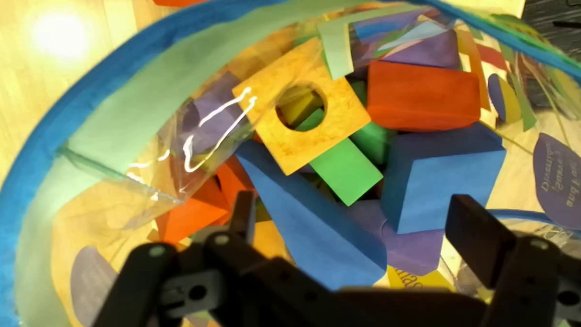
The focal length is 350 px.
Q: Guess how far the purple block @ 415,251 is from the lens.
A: Approximately 0.305 meters.
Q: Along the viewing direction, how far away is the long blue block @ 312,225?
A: Close to 0.274 meters.
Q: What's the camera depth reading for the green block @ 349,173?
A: 0.273 meters from the camera.
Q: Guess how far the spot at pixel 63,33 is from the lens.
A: About 0.348 meters from the camera.
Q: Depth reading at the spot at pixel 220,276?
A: 0.106 meters.
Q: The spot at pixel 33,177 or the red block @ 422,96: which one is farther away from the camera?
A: The red block @ 422,96 sits farther back.
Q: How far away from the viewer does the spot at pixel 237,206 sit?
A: I'd say 0.138 meters.
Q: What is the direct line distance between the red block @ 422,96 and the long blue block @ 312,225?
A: roughly 0.126 meters
